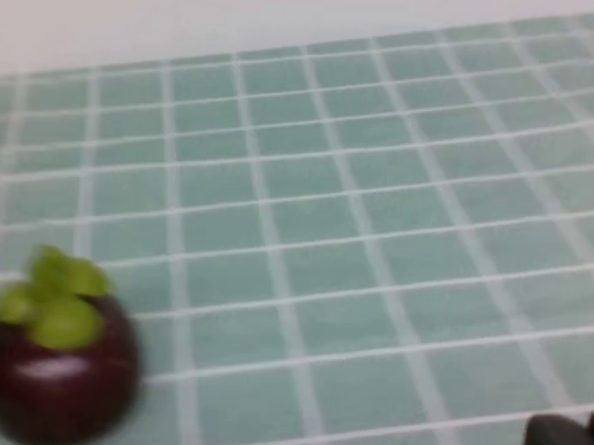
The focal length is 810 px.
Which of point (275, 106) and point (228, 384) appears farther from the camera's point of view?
point (275, 106)

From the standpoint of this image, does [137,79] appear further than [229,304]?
Yes

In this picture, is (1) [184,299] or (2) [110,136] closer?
(1) [184,299]

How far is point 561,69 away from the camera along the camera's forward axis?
1.817ft

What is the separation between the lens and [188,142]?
49.2cm

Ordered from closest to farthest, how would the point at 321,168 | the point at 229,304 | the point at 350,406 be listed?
1. the point at 350,406
2. the point at 229,304
3. the point at 321,168

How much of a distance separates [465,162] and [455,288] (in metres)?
0.108

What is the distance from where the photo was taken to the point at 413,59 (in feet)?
1.859

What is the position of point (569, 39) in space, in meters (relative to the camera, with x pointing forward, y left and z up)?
(0.585, -0.189, 0.127)

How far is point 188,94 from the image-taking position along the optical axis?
53.7 cm

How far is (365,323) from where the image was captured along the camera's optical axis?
0.371 m

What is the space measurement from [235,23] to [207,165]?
0.457 feet

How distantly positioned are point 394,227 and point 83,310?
0.185 metres

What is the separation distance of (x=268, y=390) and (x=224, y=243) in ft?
0.332

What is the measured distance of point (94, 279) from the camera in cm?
30.6

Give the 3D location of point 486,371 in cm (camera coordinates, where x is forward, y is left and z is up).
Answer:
(34.8, -8.0, -6.4)

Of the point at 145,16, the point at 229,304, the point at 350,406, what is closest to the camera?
the point at 350,406

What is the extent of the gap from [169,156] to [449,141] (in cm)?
16.6

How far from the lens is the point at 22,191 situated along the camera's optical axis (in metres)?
0.456

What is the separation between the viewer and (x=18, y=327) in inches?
11.52

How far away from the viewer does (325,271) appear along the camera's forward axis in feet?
1.310

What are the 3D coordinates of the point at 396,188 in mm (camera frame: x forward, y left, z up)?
(453, -55, 19)

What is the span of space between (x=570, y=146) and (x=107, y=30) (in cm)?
30.7
